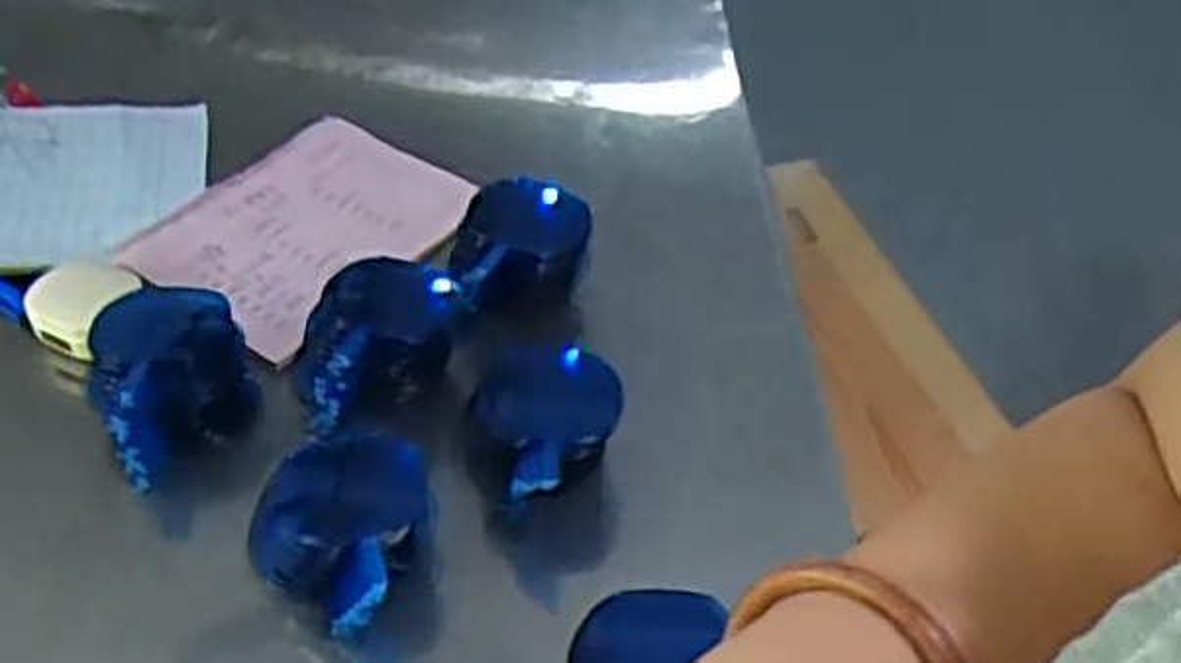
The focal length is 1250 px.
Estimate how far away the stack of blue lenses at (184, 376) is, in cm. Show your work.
Opposite edges: (143, 287), (214, 441)
Physical size: about 8.3 cm
Apparent size = sqrt((214 - 143)^2 + (441 - 287)^2) = 170 px
Distance from the camera = focal length * physical size / apparent size = 1250 * 8.3 / 170 = 61.0 cm
